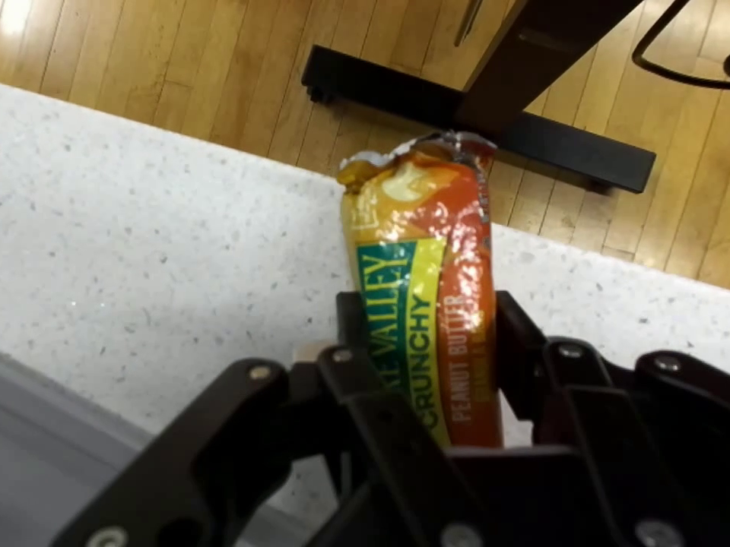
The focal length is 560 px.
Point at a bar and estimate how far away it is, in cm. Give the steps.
Location: (420, 250)
Edge pixels: (359, 292), (493, 289)
Span in pixels = sqrt((493 - 359)^2 + (292 - 289)^2) = 134 px
True span ≈ 3.6 cm
Depth = focal length * true span / span in pixels = 560 * 3.6 / 134 = 15.0 cm
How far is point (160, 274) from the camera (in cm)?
19.5
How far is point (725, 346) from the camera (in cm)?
18.4
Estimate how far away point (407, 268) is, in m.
0.149
